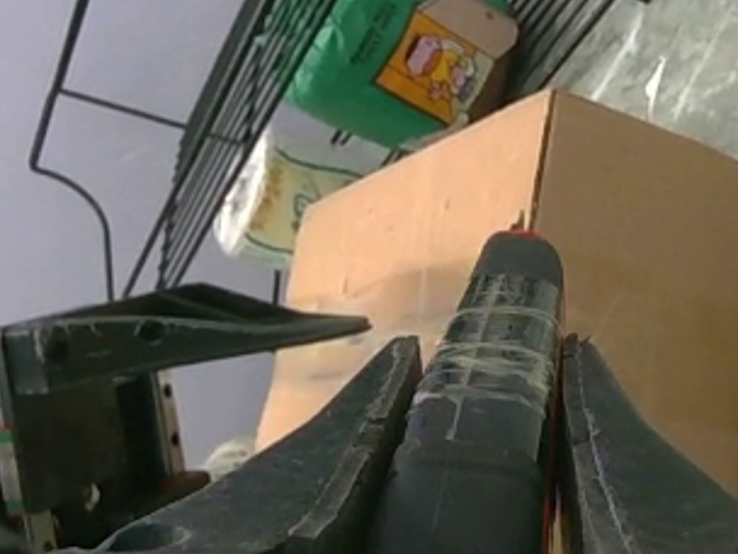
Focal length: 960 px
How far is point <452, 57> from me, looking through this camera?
537 mm

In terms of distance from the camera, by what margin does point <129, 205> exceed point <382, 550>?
809 mm

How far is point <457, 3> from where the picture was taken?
538 mm

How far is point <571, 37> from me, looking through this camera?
524 mm

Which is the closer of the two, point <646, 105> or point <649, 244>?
point <649, 244>

